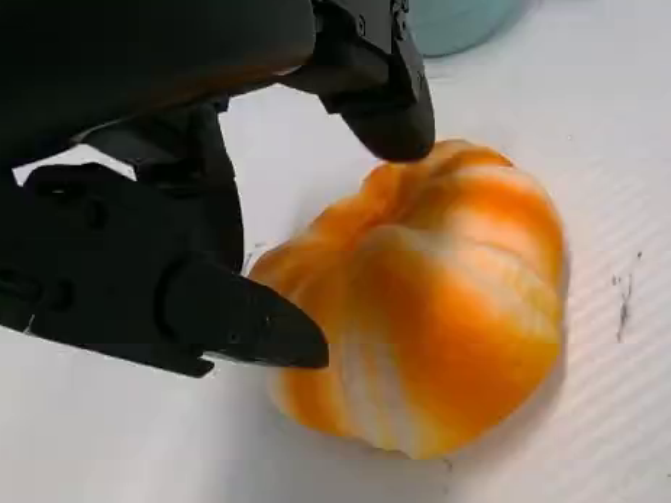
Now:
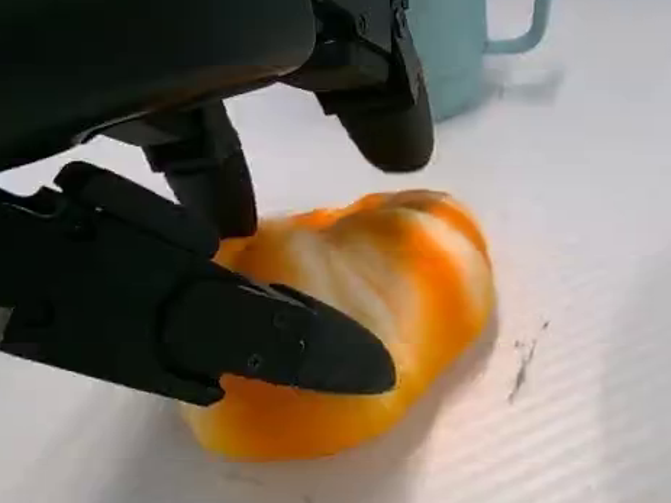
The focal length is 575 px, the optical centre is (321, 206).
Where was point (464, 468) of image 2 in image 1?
[588, 412]
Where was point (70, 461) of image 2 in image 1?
[223, 457]
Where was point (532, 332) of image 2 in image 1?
[626, 265]
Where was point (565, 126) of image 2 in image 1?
[617, 26]
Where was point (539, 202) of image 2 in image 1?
[606, 120]
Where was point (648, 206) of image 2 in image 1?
out of view
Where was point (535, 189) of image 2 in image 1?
[599, 106]
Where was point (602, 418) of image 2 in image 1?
out of view
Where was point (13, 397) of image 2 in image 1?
[152, 405]
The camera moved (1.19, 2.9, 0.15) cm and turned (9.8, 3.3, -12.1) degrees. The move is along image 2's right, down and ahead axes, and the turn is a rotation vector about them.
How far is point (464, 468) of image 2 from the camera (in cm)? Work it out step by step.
Same point in image 1: (588, 412)
Lens distortion: small
With the camera's turn undone = (588, 412) rotated by (-9.8, -3.3, 12.1) degrees = (508, 578)
Shift in y = 578 - 468 = 110 px
Pixels from centre = 578 - 206 = 372 px
Depth = (focal length * move down - pixels from centre * move ahead) / shift = (575 * 2.9 - 372 * 0.15) / 110 = (1667.5 - 55.8) / 110 = 1611.7 / 110 = 14.7 cm
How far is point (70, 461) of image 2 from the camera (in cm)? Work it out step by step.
Same point in image 1: (223, 457)
Lens distortion: small
With the camera's turn undone = (223, 457) rotated by (-9.8, -3.3, 12.1) degrees = (110, 555)
Shift in y = 555 - 461 = 94 px
Pixels from centre = 555 - 206 = 349 px
Depth = (focal length * move down - pixels from centre * move ahead) / shift = (575 * 2.9 - 349 * 0.15) / 94 = (1667.5 - 52.35) / 94 = 1615.15 / 94 = 17.2 cm
